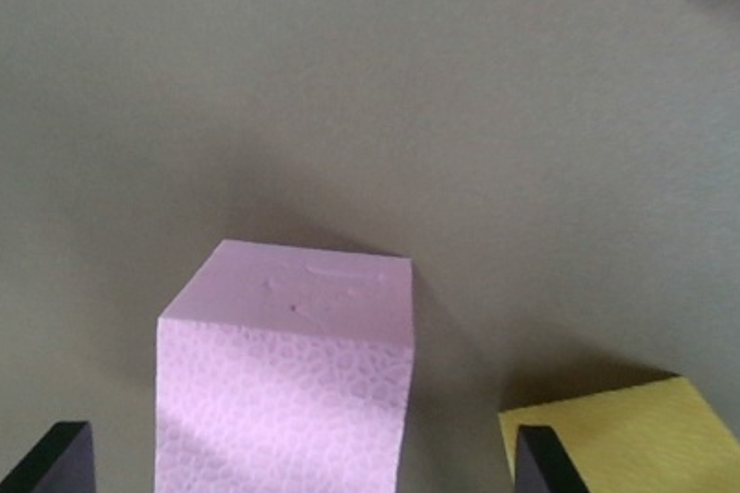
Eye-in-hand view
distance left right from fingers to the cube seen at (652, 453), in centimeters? right 9.3 cm
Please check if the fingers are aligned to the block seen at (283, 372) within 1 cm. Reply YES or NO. NO
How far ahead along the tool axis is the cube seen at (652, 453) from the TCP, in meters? 0.029 m
